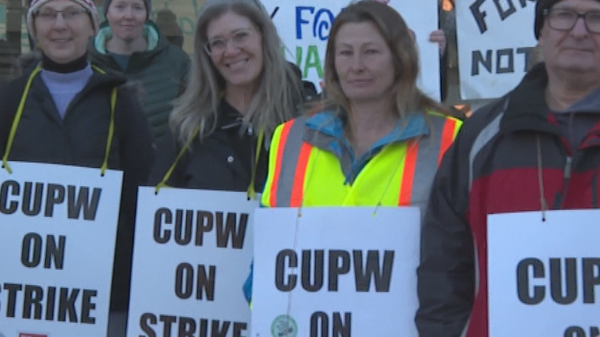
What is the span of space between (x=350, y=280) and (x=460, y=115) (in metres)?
0.79

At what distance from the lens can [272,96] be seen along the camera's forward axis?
4.04 m

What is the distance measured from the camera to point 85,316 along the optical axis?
419 cm

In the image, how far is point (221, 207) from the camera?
3972mm

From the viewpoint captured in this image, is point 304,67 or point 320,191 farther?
point 304,67

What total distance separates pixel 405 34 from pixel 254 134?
0.67 metres

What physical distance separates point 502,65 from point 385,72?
1.80 metres

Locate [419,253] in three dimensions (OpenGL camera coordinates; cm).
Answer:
(34, -24, -341)

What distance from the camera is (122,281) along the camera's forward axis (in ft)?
14.1

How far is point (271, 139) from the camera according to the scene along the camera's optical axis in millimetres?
3940

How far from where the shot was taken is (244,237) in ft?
13.0

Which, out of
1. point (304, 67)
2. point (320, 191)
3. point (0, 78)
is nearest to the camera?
point (320, 191)

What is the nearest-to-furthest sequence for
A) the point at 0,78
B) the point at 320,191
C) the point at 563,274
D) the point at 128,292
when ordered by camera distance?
1. the point at 563,274
2. the point at 320,191
3. the point at 128,292
4. the point at 0,78

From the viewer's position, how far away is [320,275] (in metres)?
3.50

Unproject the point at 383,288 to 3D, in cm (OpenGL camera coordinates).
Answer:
(24, -35, -344)

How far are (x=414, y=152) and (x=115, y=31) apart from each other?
86.6 inches

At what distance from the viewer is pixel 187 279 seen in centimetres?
402

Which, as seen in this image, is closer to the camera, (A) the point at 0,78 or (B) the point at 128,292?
(B) the point at 128,292

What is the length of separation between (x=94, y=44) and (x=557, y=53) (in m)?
2.83

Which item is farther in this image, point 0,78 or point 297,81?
point 0,78

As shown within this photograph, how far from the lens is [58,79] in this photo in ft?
14.2

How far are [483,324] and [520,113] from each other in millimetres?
560

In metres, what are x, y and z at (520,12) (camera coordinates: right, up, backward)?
(0.98, 0.69, -5.26)
